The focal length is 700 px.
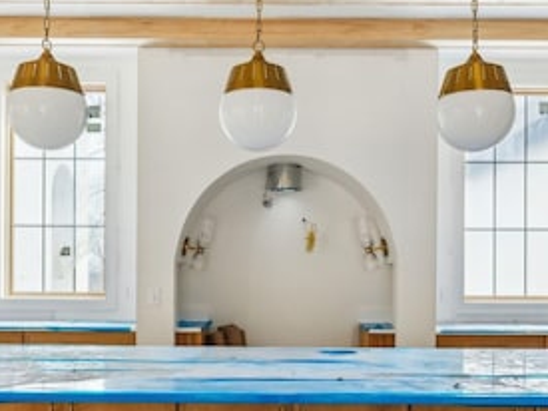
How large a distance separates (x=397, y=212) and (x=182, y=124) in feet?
5.67

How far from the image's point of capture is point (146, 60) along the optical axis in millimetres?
5314

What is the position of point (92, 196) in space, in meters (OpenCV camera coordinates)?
(-1.54, -0.06, 5.96)

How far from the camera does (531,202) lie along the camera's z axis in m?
6.00

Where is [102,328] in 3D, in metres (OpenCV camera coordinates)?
(-1.28, 0.92, 5.14)

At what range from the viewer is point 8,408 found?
2.82 m

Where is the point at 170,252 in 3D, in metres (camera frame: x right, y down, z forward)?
(-0.77, 0.36, 5.17)

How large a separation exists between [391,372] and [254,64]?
1.34 meters

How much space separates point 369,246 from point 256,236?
936 mm

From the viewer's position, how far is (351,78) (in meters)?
5.34

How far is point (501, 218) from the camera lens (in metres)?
5.98

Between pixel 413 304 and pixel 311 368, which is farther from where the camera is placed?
pixel 413 304

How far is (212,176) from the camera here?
526 cm

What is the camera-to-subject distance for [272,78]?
274 centimetres

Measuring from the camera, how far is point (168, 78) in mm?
5309

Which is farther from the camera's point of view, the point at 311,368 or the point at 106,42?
the point at 106,42

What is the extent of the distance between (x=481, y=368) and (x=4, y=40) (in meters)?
3.97

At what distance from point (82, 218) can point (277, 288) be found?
5.79ft

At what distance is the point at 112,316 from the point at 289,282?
152 centimetres

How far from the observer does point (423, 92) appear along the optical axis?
17.5 ft
